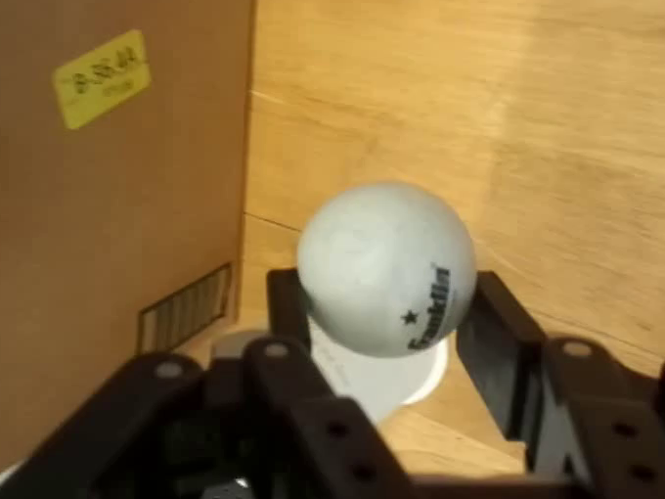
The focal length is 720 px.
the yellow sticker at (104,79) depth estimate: 276 millimetres
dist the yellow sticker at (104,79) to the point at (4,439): 156 millimetres
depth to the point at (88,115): 275 millimetres
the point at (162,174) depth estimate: 329 millimetres
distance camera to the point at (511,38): 301 millimetres
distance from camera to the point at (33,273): 275 millimetres
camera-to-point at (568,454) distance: 105 millimetres
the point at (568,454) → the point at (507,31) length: 232 millimetres
